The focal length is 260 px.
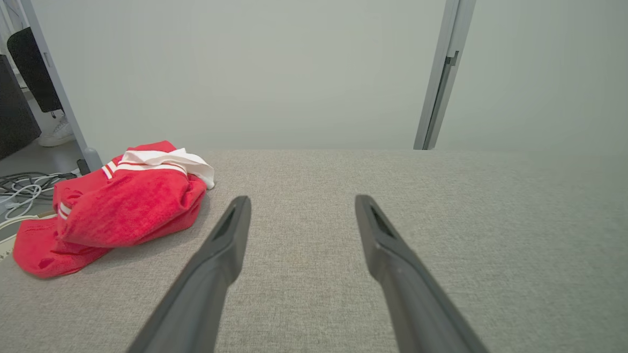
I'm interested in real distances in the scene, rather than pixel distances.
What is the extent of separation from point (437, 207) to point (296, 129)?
1.581 feet

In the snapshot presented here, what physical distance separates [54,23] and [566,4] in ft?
3.876

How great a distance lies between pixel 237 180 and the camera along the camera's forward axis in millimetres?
352

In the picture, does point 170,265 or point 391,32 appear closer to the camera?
point 170,265

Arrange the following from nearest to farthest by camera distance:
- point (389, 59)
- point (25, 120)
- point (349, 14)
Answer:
point (349, 14) < point (389, 59) < point (25, 120)

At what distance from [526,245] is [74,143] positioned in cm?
181.3

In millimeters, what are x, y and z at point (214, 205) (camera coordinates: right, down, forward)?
(-115, 34, 304)

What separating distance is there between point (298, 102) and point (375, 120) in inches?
8.21

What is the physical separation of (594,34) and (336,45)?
0.629m

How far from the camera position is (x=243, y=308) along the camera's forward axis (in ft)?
0.652

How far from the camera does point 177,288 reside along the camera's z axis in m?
0.064

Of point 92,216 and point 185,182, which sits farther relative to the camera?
point 185,182

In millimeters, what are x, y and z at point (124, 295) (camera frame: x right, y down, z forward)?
(-151, 96, 207)

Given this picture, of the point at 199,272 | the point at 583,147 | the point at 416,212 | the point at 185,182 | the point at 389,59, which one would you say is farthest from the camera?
the point at 583,147

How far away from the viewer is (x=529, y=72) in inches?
25.53

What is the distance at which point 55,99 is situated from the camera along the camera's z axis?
114.1cm

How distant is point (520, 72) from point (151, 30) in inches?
35.25

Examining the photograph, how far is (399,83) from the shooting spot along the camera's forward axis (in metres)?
0.655

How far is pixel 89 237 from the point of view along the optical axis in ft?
0.684

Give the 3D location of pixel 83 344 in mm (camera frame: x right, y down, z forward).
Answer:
(-161, 118, 176)

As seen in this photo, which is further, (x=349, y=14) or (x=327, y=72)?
(x=327, y=72)

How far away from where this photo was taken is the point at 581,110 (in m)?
0.693

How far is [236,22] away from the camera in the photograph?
1.882 ft
